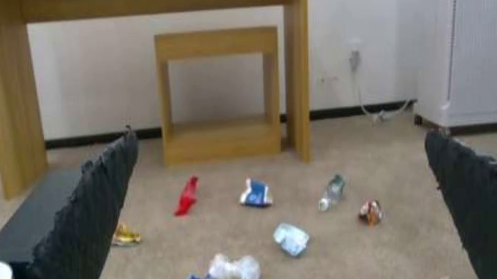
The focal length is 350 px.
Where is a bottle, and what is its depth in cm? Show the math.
Location: (333, 190)
Opposite edges: (324, 210), (341, 176)
Span in the image = sqrt((341 - 324)^2 + (210 - 176)^2) = 38 px
Physical span: about 14.4 cm
Depth = focal length * physical span / span in the image = 350 * 14.4 / 38 = 132.6 cm
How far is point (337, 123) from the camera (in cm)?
217.3
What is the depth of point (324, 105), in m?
2.265
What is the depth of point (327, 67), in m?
2.225
